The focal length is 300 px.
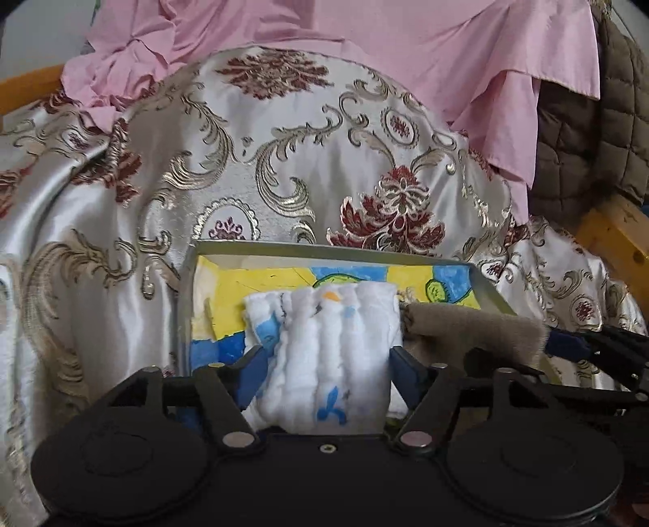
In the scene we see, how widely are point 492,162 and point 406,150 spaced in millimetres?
270

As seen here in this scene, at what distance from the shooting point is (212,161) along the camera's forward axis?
10.69 inches

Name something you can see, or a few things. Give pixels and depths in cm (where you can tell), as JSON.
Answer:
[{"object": "brown quilted garment", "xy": [587, 142]}, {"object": "shallow grey tray", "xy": [184, 284], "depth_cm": 21.2}, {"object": "silver satin bedspread", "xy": [283, 163], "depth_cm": 30.2}, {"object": "pink sheet", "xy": [405, 41], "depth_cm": 58.7}, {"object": "white padded cloth", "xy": [325, 357]}]

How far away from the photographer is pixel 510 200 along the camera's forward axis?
469mm

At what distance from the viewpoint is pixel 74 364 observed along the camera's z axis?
11.3cm

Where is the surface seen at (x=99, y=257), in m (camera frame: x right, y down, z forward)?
(-0.163, -0.016, 0.171)

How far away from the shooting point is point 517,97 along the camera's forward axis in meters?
0.449

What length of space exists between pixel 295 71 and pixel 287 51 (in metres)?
0.084

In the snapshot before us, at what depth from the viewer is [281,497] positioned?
44 mm

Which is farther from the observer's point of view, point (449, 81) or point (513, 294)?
point (449, 81)

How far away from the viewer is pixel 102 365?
14.6 cm

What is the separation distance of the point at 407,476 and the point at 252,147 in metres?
0.316

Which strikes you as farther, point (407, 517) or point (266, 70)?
point (266, 70)

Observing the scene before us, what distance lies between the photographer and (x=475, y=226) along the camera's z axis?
406 millimetres

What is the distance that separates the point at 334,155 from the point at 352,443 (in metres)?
0.326

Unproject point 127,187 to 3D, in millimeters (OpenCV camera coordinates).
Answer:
(-208, -96, 253)

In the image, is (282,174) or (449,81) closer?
(282,174)

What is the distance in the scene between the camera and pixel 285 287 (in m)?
0.270
